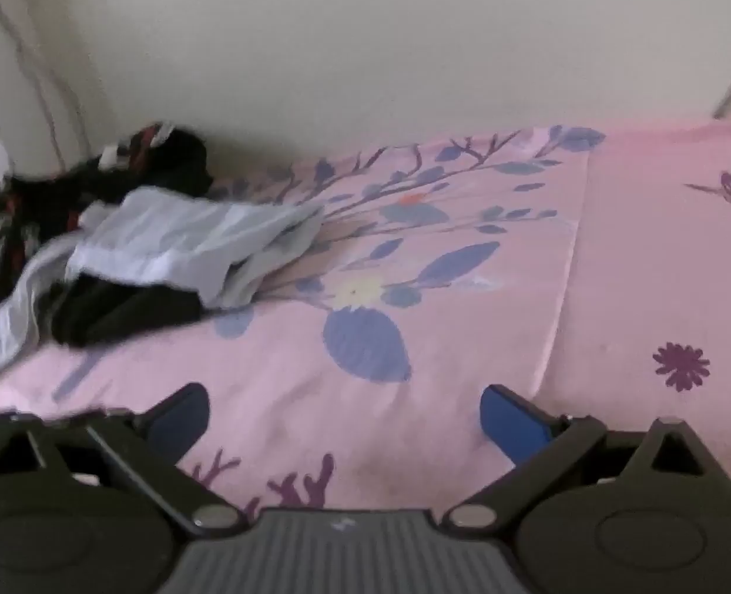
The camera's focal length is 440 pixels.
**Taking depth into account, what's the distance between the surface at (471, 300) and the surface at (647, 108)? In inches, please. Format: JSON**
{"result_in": 10.8}

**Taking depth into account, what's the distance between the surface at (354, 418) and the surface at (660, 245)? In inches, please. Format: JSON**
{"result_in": 6.8}

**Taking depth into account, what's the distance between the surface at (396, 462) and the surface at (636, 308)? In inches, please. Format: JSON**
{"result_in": 4.5}

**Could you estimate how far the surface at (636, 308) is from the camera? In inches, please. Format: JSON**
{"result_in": 6.2}

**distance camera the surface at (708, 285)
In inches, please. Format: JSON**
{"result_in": 6.0}

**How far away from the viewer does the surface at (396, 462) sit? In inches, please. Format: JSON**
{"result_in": 5.3}

